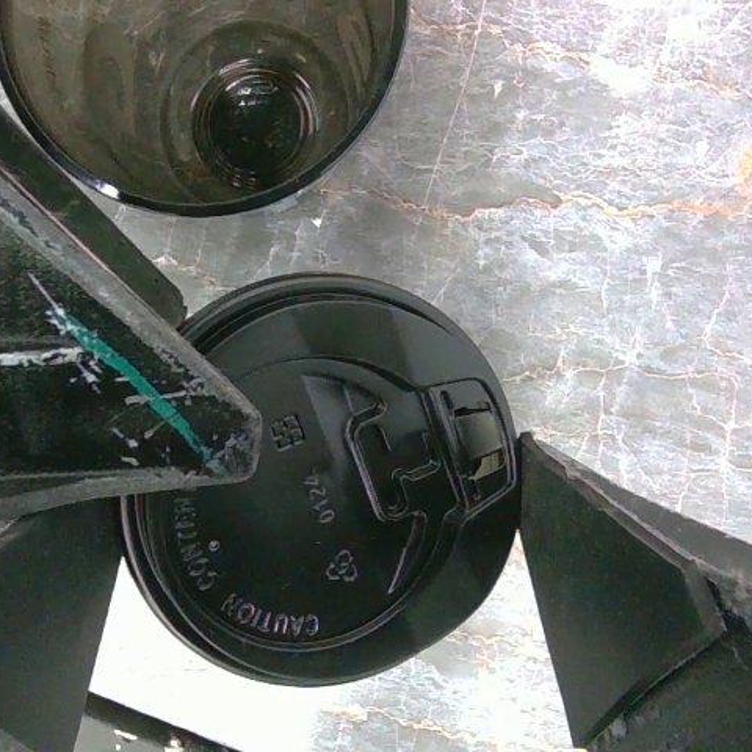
Would the tool's pointing direction hit within 0.7 inches of the lidless black cup?
[1] No
[2] Yes
Answer: 1
If we only count the gripper's forward direction, how far is the lidless black cup from the fingertips?
[1] 9 inches
[2] 5 inches
[3] 15 inches
[4] 3 inches
Answer: 2
my fingertips and the lid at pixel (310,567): how far apart? A rough figure will do.
Answer: 1 inch.
